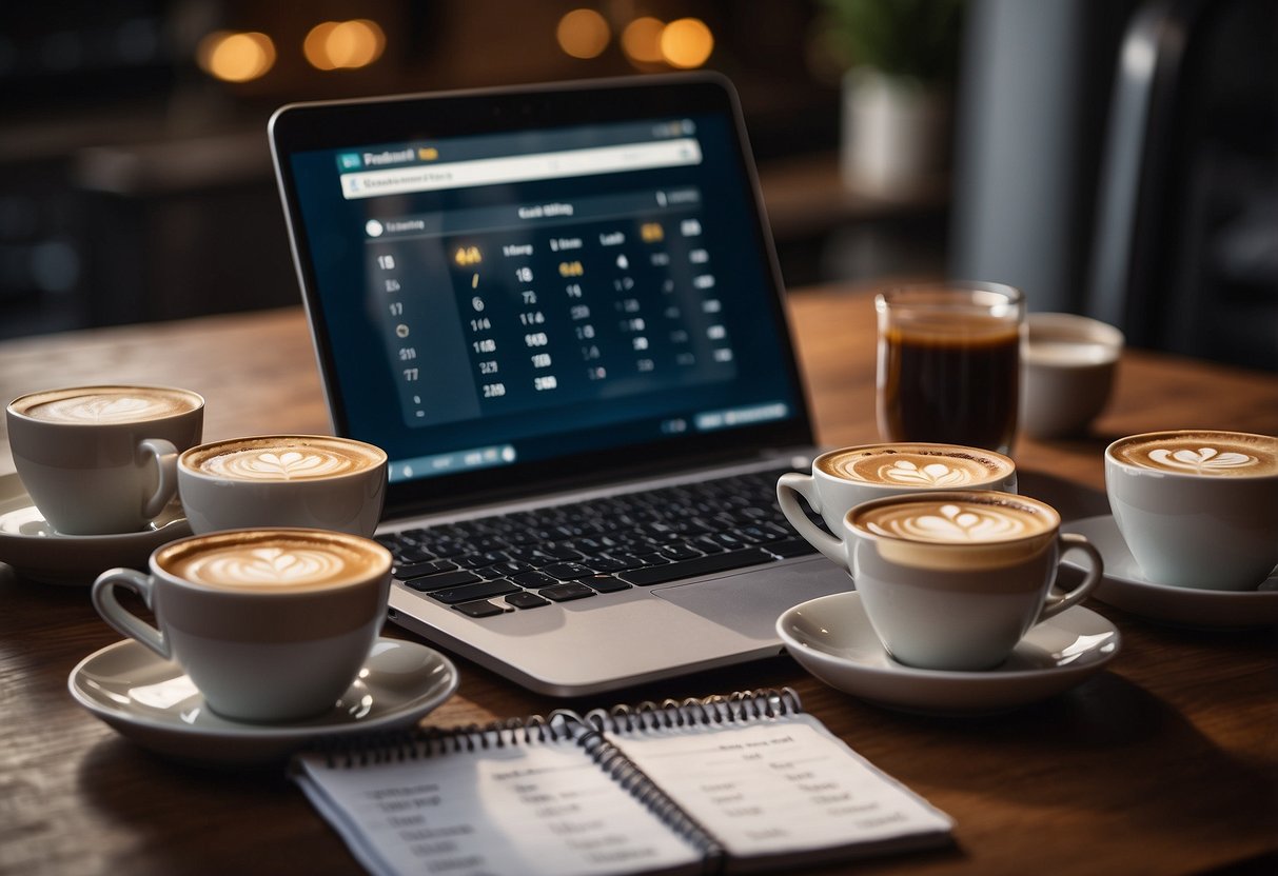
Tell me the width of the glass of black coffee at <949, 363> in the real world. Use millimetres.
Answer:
76 mm
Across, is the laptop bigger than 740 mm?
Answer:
no
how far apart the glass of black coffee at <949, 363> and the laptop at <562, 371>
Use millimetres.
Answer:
Somewhere around 208 mm.
